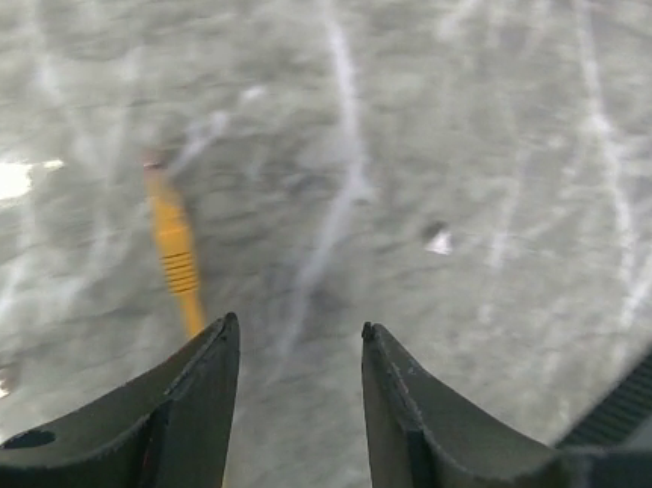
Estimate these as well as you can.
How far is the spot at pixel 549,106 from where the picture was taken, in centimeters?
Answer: 23.6 centimeters
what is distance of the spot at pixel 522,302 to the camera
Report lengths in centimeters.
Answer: 23.9 centimeters
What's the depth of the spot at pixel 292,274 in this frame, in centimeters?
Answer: 20.2 centimeters
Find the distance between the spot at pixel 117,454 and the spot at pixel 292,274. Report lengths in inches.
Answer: 5.3 inches
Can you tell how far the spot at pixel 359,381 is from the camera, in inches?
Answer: 8.4 inches
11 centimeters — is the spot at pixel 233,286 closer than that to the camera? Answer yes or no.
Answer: No
